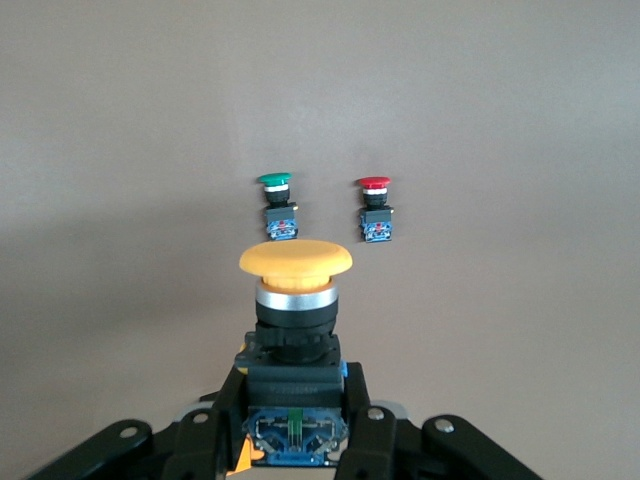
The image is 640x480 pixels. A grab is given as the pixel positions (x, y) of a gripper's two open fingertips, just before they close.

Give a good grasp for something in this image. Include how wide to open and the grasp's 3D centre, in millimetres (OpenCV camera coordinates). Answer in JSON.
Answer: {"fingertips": [[351, 209], [396, 207]], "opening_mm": 58, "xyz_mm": [66, -42, 490]}

